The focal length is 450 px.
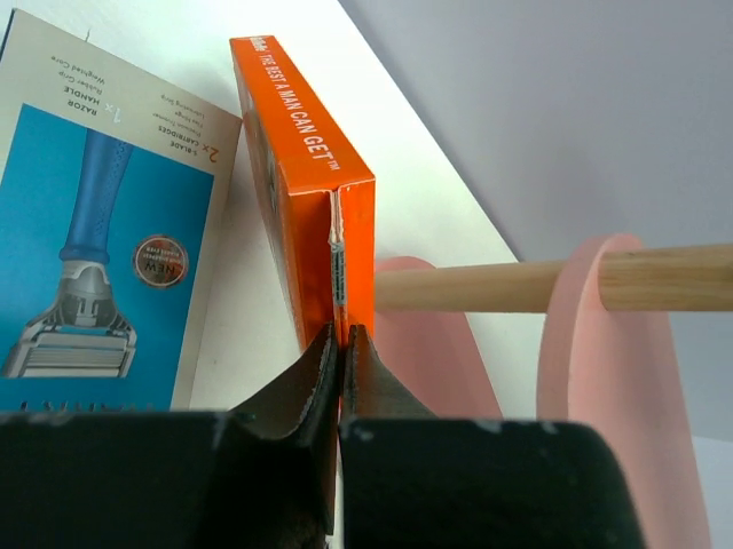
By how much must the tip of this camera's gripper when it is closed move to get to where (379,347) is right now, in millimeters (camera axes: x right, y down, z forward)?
(17, 35, 196)

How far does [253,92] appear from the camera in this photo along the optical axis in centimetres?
17.4

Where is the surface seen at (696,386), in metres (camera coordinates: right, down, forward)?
(0.486, 0.156, 0.650)

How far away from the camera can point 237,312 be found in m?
0.296

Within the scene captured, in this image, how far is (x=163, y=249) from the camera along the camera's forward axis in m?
0.232

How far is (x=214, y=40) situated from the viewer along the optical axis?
0.954 ft

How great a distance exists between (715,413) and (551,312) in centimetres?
68.3

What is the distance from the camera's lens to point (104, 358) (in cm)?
21.1

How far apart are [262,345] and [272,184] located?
0.173m

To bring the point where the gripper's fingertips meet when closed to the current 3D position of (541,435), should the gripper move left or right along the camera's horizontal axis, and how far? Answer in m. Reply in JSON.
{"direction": "right", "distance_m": 0.018}

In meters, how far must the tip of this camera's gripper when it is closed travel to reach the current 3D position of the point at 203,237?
0.134

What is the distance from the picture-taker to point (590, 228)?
47.5cm

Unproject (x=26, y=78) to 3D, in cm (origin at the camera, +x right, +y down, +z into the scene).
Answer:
(-14.6, -8.7, 19.3)

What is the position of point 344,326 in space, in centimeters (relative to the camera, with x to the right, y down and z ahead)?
(-0.6, 1.4, 13.2)

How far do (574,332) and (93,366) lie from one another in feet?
0.723

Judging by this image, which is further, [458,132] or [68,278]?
[458,132]

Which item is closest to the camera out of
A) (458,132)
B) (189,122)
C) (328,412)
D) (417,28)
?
(328,412)

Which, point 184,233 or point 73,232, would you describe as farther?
point 184,233

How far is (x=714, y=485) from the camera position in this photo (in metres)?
0.717

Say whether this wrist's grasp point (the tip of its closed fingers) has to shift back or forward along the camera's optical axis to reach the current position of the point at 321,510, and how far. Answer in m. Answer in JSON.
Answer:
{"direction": "back", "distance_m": 0.081}

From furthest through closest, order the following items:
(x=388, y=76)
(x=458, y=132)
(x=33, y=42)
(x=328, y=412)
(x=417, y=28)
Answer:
(x=458, y=132) → (x=388, y=76) → (x=417, y=28) → (x=33, y=42) → (x=328, y=412)

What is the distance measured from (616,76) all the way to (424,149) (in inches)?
6.67

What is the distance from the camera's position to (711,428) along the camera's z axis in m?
0.727

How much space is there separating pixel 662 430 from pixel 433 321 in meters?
0.180

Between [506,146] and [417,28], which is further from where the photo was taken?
[506,146]

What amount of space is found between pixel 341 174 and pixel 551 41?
30.1 centimetres

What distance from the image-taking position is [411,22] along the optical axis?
1.204 ft
